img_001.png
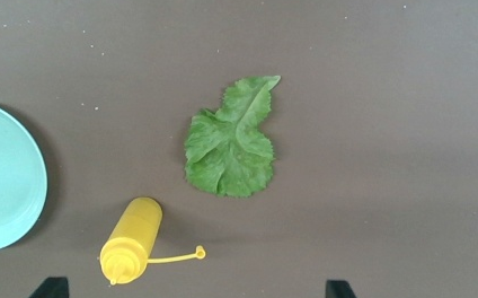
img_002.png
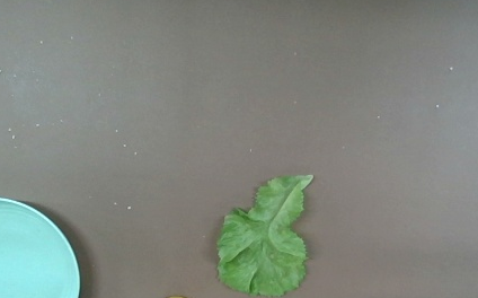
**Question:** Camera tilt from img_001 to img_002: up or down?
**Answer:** up

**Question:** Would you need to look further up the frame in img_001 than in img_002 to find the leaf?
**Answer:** yes

